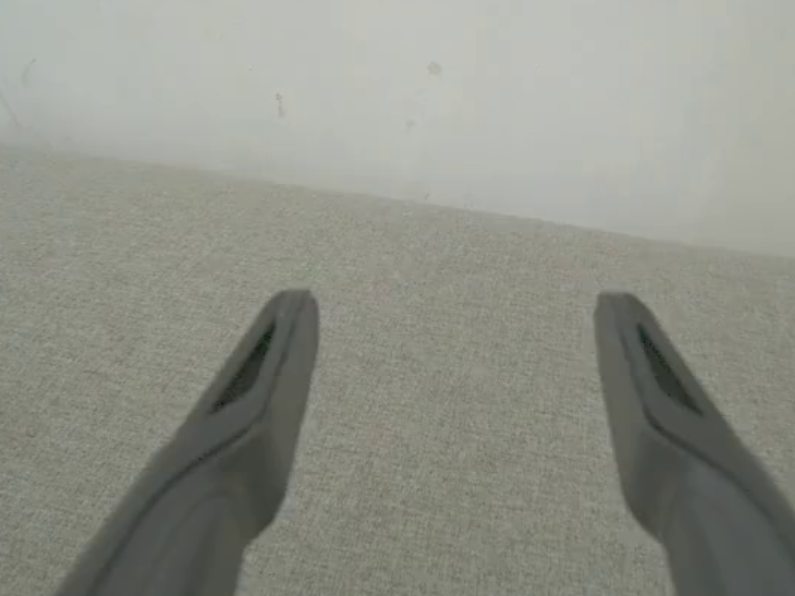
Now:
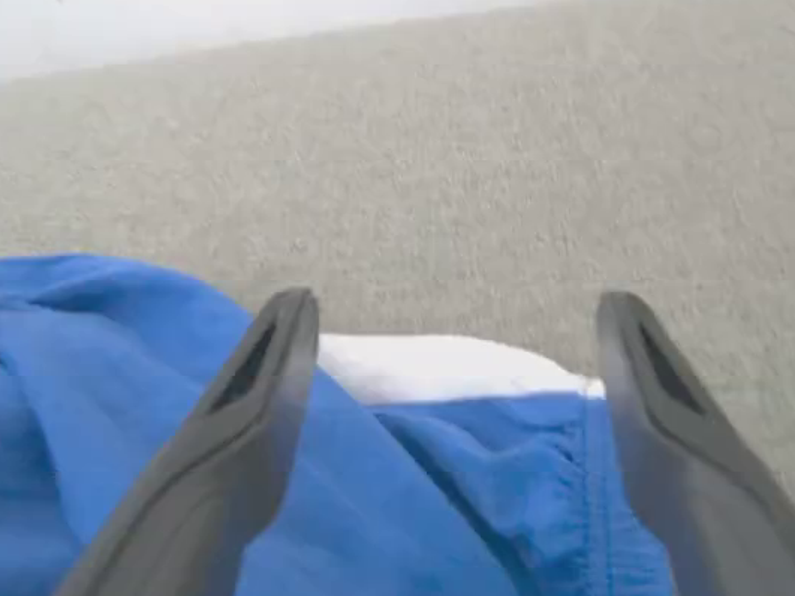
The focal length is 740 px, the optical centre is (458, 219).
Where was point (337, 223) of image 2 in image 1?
[551, 425]
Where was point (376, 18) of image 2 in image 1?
[545, 208]
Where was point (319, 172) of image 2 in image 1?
[532, 367]
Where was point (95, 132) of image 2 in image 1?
[323, 261]
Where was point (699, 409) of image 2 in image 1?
on the gripper
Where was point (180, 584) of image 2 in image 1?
on the gripper
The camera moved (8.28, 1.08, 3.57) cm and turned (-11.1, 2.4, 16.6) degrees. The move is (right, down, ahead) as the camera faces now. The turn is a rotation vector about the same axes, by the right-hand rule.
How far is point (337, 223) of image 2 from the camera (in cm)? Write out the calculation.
Same point in image 1: (551, 425)
Lens distortion: small
With the camera's turn undone = (551, 425) rotated by (11.1, -2.4, -16.6) degrees = (550, 249)
Parallax in x = 550 − 337 = 213 px
Pixels from centre = 550 − 458 = 92 px
Depth = (focal length × move right − pixels from centre × move ahead) / parallax = (740 × 8.28 − 92 × 3.57) / 213 = (6127.2 − 328.44) / 213 = 5798.76 / 213 = 27.2 cm
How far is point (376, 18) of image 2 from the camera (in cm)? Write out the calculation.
Same point in image 1: (545, 208)
Lens distortion: small
With the camera's turn undone = (545, 208) rotated by (11.1, -2.4, -16.6) degrees = (488, 44)
Parallax in x = 488 − 376 = 112 px
Pixels from centre = 488 − 458 = 30 px
Depth = (focal length × move right − pixels from centre × move ahead) / parallax = (740 × 8.28 − 30 × 3.57) / 112 = (6127.2 − 107.1) / 112 = 6020.1 / 112 = 53.8 cm
